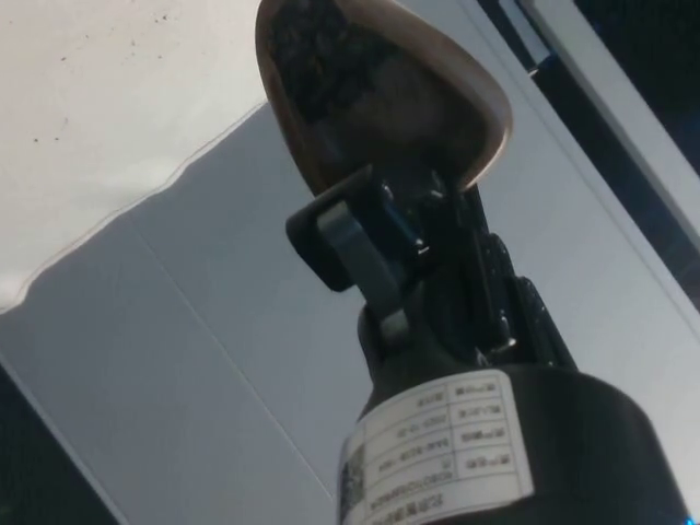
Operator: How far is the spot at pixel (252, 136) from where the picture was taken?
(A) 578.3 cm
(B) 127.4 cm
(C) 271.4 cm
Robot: (B)
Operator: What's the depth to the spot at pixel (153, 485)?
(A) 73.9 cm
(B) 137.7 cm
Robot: (B)
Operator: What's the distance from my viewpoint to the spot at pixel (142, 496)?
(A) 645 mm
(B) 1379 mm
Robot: (B)
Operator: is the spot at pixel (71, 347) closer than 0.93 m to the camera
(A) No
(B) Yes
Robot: (A)
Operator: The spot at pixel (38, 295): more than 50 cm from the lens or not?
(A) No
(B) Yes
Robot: (B)
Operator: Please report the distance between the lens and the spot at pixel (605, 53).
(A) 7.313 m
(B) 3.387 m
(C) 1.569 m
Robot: (C)
